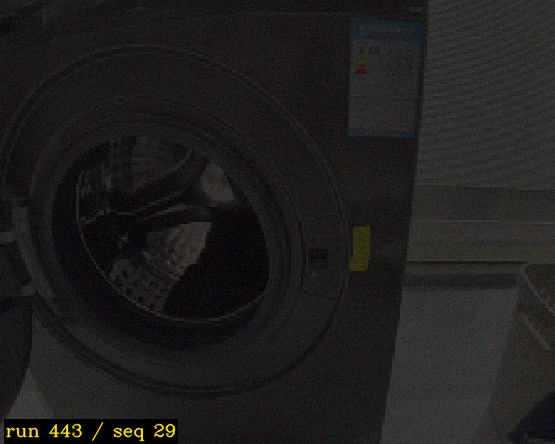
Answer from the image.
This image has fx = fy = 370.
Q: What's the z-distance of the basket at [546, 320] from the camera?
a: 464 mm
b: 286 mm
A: a
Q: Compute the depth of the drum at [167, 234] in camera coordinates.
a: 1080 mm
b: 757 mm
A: b
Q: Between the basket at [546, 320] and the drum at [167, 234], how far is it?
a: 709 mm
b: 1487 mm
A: a
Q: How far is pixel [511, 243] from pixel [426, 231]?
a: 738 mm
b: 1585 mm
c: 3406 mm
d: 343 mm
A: d
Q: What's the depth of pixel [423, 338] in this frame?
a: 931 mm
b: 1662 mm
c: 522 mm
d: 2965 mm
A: a
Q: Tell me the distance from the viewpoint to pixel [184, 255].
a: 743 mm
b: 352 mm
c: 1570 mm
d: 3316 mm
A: a
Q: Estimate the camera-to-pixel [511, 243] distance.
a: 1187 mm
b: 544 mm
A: a
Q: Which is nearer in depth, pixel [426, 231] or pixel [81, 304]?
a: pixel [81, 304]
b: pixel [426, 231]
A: a
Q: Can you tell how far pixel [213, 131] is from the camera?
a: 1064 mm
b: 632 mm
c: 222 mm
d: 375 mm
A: d
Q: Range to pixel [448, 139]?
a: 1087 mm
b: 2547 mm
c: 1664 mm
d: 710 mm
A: a
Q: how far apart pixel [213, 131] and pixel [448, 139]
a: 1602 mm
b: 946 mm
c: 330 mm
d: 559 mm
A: b
